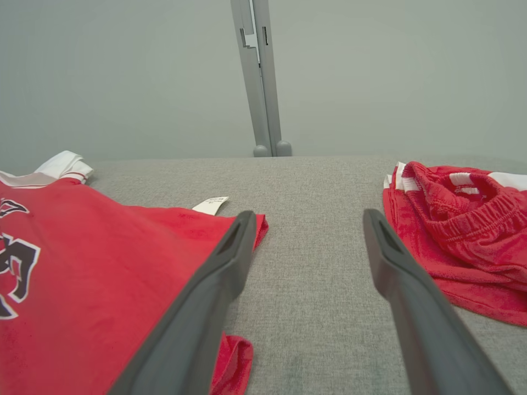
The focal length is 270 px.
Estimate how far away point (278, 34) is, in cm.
56.1
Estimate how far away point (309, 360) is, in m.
0.161
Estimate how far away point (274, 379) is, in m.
0.154
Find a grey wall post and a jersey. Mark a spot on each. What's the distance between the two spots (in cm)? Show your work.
Grey wall post: at (255, 77), depth ≈ 60.4 cm
Jersey: at (91, 258), depth ≈ 19.4 cm
Difference across the image ≈ 31.8 cm
Depth difference = 60.4 - 19.4 = 41.0 cm
Straight-line distance = sqrt(difference across the image^2 + depth difference^2) = sqrt(31.8^2 + 41.0^2) = 51.9 cm
